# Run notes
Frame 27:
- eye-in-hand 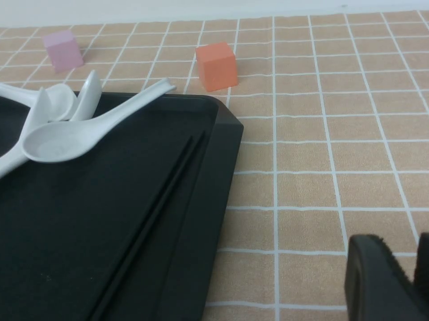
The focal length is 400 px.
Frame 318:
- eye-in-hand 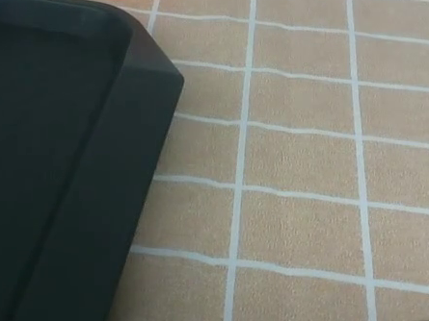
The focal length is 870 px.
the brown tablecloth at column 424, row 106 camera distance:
40.0 centimeters.
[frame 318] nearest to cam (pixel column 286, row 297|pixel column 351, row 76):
Pixel column 286, row 297.
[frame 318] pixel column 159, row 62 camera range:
36.1 centimeters.
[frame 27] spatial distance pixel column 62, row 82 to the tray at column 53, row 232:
23.6 centimeters.
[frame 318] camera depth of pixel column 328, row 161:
36.5 centimeters.
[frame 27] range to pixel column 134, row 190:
34.1 centimeters.
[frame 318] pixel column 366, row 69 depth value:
41.8 centimeters.
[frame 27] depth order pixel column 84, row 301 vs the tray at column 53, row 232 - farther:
The tray at column 53, row 232.
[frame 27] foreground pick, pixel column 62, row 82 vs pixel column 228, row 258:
Pixel column 228, row 258.
